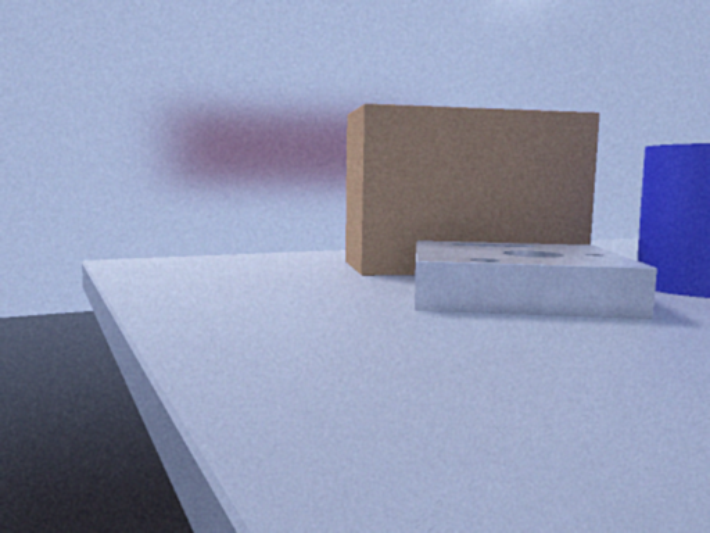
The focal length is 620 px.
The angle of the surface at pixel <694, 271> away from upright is 1 degree.
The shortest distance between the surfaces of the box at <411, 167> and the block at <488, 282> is 1.2 cm.
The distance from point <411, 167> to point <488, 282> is 17.9 cm.
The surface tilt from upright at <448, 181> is 0 degrees.
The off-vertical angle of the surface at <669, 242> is 1 degree.
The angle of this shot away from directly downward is 82 degrees.
